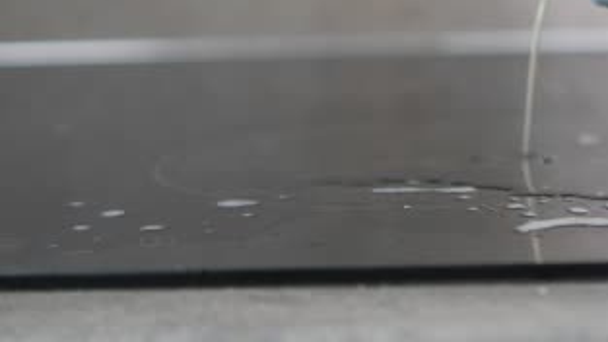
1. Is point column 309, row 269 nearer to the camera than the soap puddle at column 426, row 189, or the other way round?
Point column 309, row 269.
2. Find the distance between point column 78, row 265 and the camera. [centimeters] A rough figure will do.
~48 cm.
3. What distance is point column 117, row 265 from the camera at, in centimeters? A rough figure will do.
~48 cm.
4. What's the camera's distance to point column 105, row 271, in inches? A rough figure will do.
~19 in.
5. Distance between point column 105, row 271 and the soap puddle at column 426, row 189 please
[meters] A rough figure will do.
~0.11 m.
